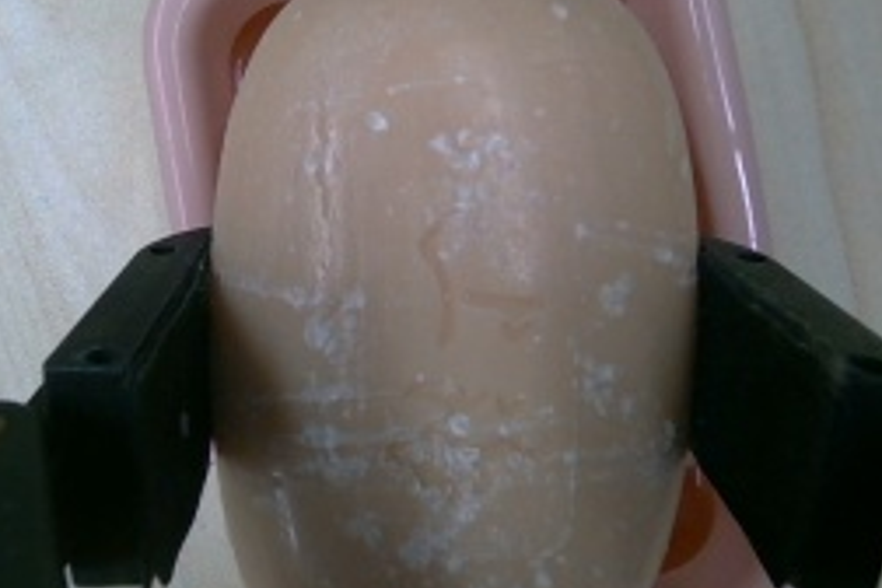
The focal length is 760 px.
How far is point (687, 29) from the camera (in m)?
0.110
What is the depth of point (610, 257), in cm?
7.7
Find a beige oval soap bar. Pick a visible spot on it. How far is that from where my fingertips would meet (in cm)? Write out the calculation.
Where the fingertips would meet: pixel (430, 267), depth ≈ 11.2 cm
Beige oval soap bar: pixel (456, 250), depth ≈ 7.4 cm
Forward = object depth - fingertip depth = 7.4 - 11.2 = -3.8 cm
Right of the fingertips ≈ 0.0 cm
Down from the fingertips ≈ -0.4 cm
Distance = sqrt(forward^2 + right^2 + down^2) = sqrt((-3.8)^2 + 0.0^2 + (-0.4)^2) = 3.8 cm
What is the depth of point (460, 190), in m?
0.074
